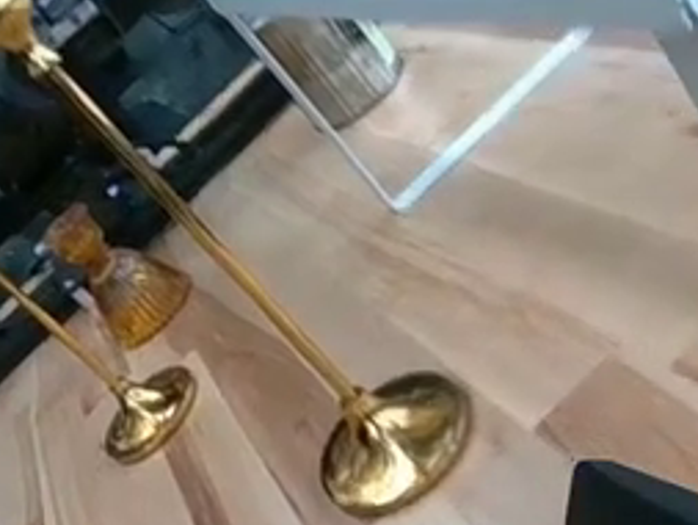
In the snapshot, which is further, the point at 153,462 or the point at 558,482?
the point at 153,462

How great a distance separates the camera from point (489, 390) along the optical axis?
36.0 cm

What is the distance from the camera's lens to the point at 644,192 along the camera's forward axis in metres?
0.394

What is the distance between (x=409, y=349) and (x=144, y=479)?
0.167 m

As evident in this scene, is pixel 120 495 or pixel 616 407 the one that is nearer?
pixel 616 407

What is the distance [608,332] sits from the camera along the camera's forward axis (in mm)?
345

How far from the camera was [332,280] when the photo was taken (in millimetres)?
504

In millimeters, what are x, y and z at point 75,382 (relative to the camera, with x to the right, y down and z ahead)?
(-198, 87, 629)

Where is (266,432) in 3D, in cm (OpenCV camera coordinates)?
(-4.0, 8.2, 43.1)

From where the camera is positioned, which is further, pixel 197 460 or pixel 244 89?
pixel 244 89

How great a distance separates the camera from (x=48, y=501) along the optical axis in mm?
519

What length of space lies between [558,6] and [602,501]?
0.120 meters

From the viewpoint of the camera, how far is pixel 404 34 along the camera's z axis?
70.8 centimetres

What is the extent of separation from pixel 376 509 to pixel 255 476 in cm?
8.7

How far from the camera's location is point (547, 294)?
0.381 m

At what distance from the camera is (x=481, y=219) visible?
1.492 feet

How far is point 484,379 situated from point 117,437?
0.245 metres

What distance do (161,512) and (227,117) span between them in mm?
436

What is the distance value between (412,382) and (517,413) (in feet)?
0.171

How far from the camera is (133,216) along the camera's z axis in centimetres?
73.5

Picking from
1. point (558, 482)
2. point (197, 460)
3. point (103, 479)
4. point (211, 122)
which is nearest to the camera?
point (558, 482)

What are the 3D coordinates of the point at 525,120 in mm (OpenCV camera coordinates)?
(89, -73, 499)

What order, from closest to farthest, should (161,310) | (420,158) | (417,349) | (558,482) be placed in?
(558,482) → (417,349) → (420,158) → (161,310)
